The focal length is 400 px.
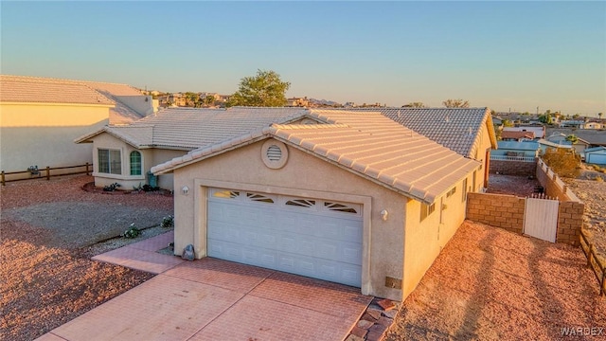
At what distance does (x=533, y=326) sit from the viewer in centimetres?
789

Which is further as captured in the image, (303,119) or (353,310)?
(303,119)

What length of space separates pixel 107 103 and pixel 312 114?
21.2m

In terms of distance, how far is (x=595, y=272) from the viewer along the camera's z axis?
36.0 feet

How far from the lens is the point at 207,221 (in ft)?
36.5

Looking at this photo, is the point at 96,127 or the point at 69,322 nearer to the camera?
the point at 69,322

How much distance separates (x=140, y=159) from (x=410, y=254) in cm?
1759

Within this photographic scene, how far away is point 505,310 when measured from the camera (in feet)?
27.9

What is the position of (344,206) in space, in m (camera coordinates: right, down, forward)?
(0.97, 0.86, 9.33)

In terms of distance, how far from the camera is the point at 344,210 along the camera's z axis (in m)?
9.33

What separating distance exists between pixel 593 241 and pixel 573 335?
9345mm

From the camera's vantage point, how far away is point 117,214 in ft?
53.8

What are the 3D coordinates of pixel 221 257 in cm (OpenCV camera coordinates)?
(-228, 241, 1103)

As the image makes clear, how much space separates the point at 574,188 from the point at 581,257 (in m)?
17.8

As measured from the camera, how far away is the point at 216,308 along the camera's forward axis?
27.0 ft

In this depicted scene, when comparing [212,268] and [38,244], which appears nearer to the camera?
[212,268]

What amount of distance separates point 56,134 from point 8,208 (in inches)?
402

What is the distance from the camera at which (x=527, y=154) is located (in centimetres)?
4619

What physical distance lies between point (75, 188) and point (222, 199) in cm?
1549

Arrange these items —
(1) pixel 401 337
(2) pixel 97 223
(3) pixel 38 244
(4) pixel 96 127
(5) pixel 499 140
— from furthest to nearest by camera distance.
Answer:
(5) pixel 499 140
(4) pixel 96 127
(2) pixel 97 223
(3) pixel 38 244
(1) pixel 401 337

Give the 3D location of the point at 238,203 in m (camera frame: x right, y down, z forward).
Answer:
(-1.75, 0.88, 10.69)

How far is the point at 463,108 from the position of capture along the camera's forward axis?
73.0ft

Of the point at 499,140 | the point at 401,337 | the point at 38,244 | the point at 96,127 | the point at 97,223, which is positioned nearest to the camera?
the point at 401,337
